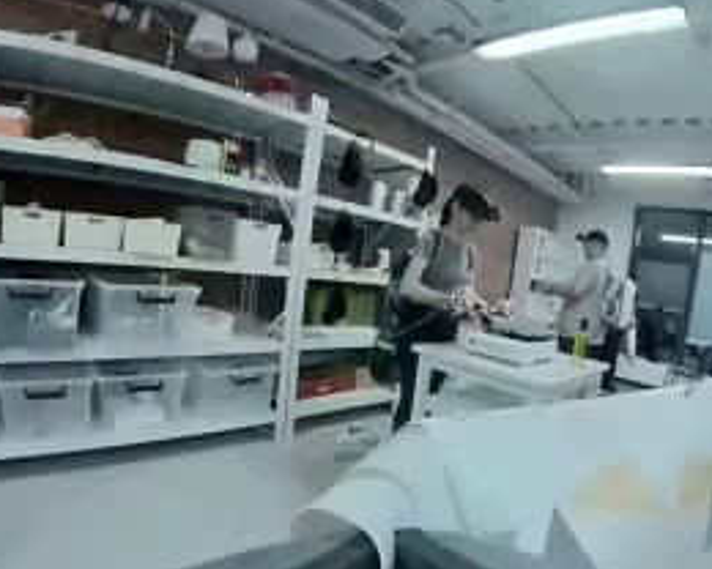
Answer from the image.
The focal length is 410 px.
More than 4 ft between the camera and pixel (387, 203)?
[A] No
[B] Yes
B
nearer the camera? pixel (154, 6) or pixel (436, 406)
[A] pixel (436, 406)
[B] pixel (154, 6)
A
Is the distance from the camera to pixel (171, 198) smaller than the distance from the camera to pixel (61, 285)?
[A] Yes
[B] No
B
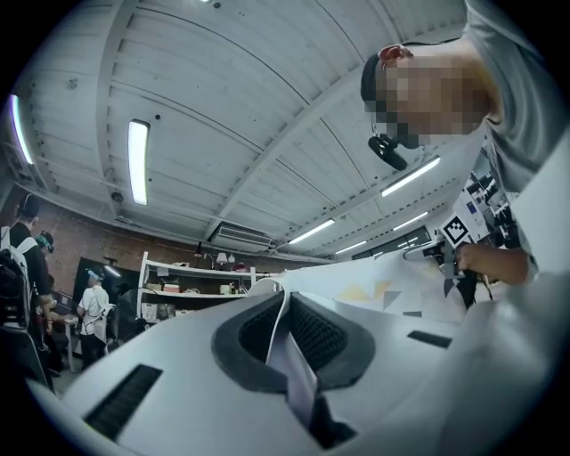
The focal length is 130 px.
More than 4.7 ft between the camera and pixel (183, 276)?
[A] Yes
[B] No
A
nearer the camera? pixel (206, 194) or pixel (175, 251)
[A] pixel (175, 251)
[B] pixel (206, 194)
B
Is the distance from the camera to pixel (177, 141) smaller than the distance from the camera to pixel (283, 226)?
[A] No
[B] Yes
B
